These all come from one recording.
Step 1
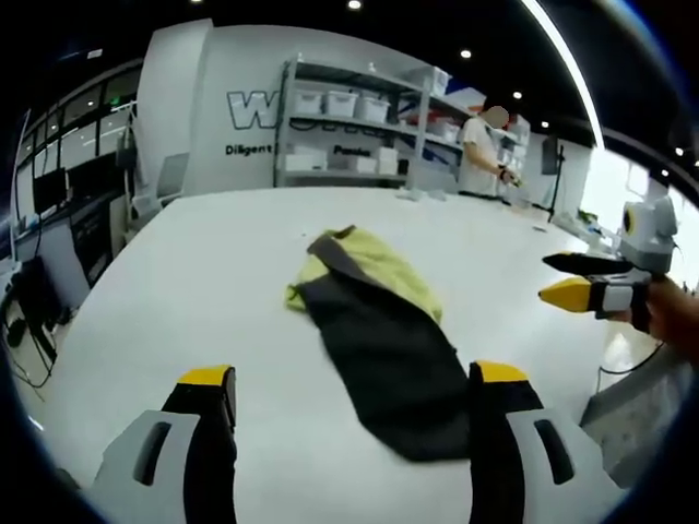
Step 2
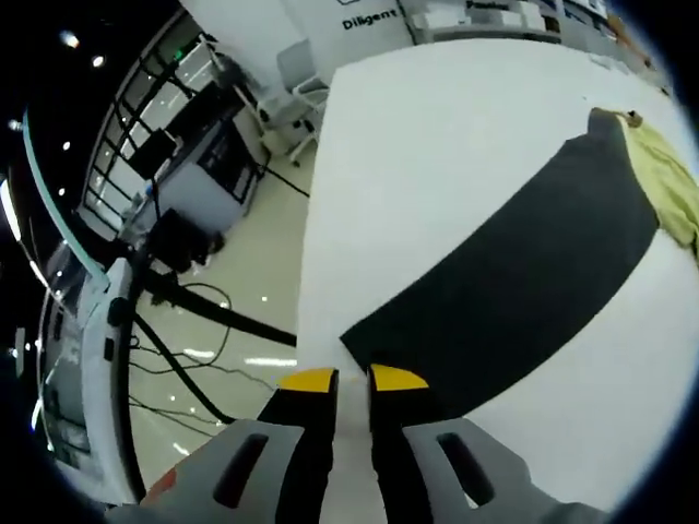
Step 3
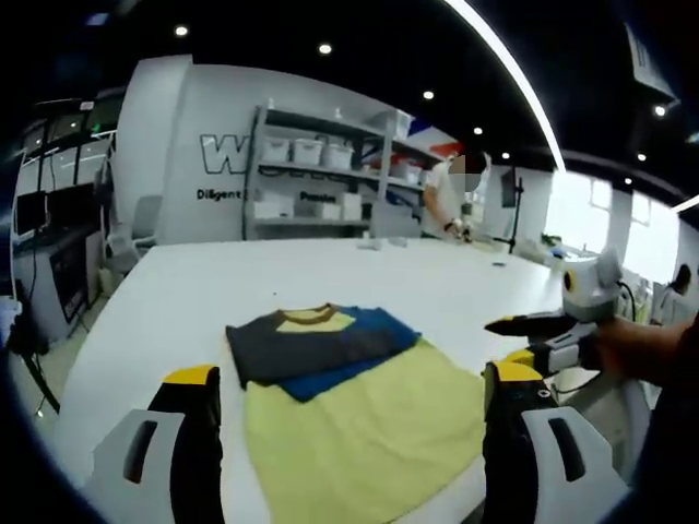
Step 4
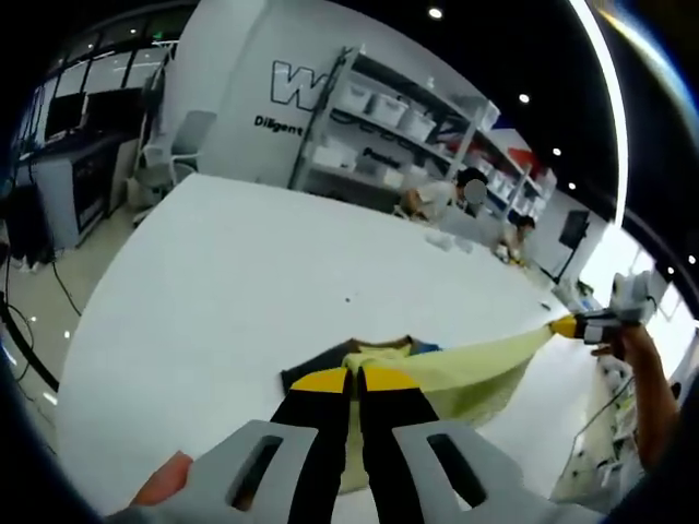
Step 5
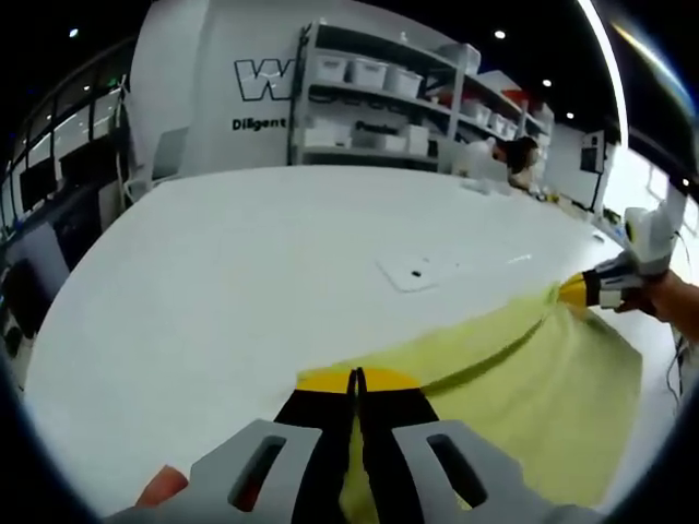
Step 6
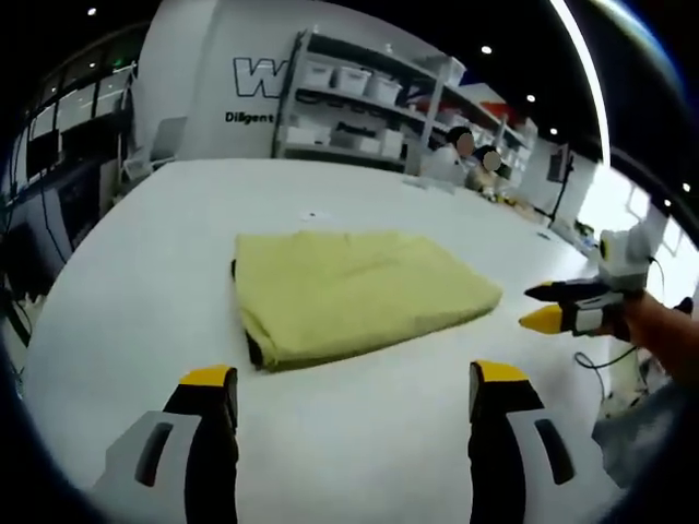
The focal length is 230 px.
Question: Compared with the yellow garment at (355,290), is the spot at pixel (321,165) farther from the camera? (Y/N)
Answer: Y

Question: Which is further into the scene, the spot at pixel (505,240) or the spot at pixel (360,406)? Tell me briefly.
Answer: The spot at pixel (505,240), by depth.

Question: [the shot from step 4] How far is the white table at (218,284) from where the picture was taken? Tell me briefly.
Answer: Estimated at 35 centimeters.

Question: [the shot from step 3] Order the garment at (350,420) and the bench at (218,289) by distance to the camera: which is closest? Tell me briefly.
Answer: The garment.

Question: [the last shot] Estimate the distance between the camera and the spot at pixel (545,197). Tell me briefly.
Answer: 337 centimeters.

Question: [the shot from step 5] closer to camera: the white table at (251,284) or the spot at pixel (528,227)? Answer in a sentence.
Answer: The white table at (251,284) sits closer.

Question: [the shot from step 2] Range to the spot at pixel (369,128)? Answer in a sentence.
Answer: It's roughly 30 centimeters from the lens.

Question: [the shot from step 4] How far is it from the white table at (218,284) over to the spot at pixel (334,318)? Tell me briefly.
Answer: Looks like 21 centimeters.

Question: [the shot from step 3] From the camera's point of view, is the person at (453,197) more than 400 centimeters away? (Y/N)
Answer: N

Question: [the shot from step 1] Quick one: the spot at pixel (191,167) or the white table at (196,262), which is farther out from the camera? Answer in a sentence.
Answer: I'd go with the spot at pixel (191,167).

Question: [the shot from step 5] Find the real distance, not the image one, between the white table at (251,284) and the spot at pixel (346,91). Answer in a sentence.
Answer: It's about 200 centimeters.

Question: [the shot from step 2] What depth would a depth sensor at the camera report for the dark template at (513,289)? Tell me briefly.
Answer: 13 centimeters, roughly.

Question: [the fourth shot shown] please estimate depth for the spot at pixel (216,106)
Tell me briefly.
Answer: About 144 centimeters from the camera.

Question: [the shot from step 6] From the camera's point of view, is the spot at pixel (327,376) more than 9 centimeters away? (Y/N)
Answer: Y

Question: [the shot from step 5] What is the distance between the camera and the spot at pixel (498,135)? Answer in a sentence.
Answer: The spot at pixel (498,135) sits about 219 centimeters away.

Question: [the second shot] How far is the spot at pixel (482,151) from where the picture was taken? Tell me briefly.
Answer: 20 centimeters from the camera.

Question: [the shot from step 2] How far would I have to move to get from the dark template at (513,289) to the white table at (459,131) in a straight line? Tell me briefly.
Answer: approx 20 centimeters

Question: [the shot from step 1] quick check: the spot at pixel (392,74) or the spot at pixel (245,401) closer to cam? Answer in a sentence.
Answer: The spot at pixel (245,401) is closer.

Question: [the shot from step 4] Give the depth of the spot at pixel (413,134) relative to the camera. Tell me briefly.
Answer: About 193 centimeters.

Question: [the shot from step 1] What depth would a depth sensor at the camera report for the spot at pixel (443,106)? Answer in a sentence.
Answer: It's about 239 centimeters away.

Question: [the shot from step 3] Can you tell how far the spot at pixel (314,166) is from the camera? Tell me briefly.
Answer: Roughly 213 centimeters.

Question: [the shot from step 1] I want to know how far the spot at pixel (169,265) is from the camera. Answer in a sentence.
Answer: It's roughly 34 centimeters from the lens.

